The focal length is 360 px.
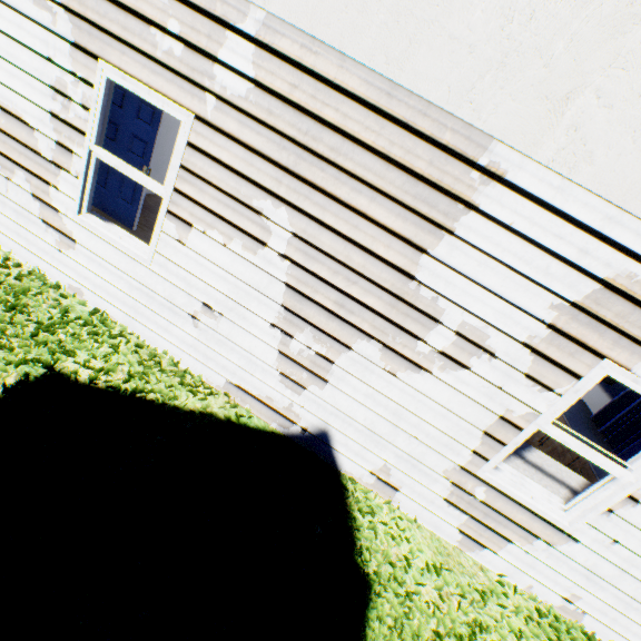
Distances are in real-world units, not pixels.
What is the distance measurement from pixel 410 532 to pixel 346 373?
6.29 ft

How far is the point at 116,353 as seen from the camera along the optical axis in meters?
3.86

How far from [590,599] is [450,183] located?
447 cm

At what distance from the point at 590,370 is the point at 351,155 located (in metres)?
2.62

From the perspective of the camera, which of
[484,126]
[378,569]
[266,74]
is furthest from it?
[378,569]

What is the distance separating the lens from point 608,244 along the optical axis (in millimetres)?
2619

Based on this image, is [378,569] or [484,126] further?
[378,569]

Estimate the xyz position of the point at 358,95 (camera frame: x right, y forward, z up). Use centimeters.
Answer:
(29, 266, 172)

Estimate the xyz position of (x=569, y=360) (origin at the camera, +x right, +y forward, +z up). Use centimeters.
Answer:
(205, 300, -32)

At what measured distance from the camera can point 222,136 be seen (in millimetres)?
3048

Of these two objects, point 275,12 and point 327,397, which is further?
point 327,397

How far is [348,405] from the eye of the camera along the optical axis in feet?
12.3

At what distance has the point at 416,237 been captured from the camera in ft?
9.67

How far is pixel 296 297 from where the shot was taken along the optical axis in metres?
3.45

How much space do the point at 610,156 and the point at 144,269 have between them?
4.16 metres

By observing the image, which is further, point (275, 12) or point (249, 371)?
point (249, 371)

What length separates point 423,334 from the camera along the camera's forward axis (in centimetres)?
325

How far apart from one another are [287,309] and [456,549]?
10.8ft

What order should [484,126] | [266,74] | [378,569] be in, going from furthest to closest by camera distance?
[378,569], [266,74], [484,126]

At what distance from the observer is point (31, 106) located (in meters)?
3.43

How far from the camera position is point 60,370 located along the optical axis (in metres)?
3.32

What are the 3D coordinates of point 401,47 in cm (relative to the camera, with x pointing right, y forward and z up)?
(57, 248, 194)

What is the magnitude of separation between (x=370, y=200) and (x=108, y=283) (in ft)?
10.2
